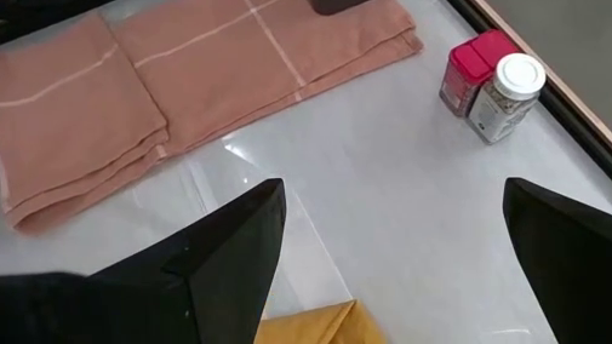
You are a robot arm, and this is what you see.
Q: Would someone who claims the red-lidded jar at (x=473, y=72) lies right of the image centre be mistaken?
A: no
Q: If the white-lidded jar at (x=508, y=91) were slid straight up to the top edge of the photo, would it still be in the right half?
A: yes
